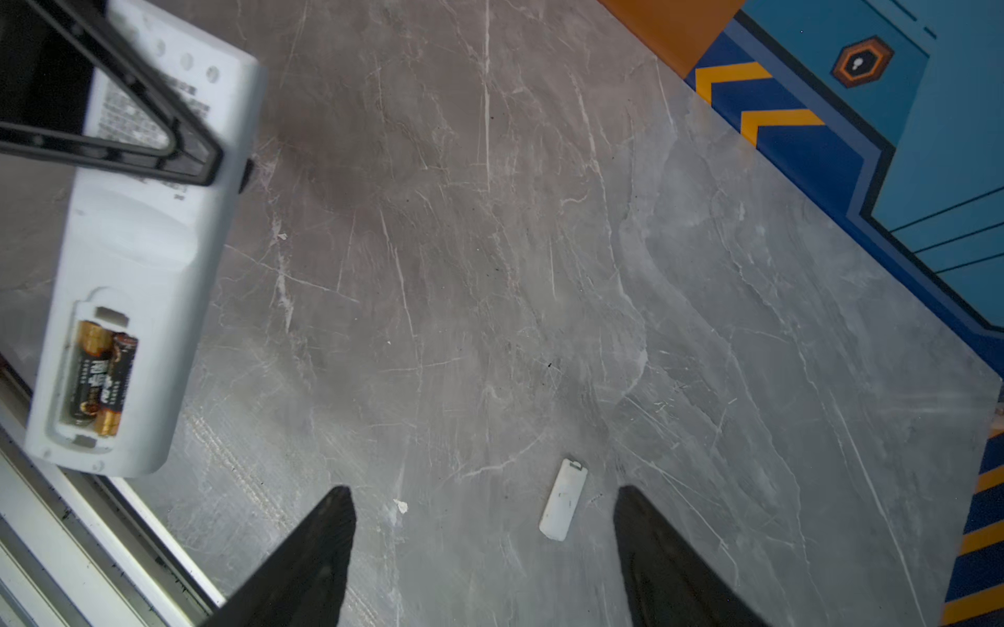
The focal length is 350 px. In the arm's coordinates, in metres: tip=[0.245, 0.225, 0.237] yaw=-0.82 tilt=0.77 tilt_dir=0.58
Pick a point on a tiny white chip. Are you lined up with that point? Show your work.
Tiny white chip: at (400, 506)
Going straight down, the gripper lands at: (444, 443)
Gap right in the picture ≈ -0.035 m
Gap up in the picture ≈ -0.045 m
Picture right, in the arm's axes = (cos(yaw), sin(yaw)) = (cos(-0.82), sin(-0.82)) = (0.682, -0.731)
Picture up, in the arm's axes = (-sin(yaw), cos(yaw)) = (0.731, 0.682)
Move = gap right * picture right + gap up * picture up = -0.035 * (0.682, -0.731) + (-0.045) * (0.731, 0.682) = (-0.057, -0.005) m
Goal = tip + move = (0.245, 0.225) + (-0.057, -0.005) = (0.188, 0.220) m
Length of the move = sqrt((-0.057)^2 + (-0.005)^2) = 0.057 m
Lined up (within 0.02 m)? 0.057 >= 0.02, so no
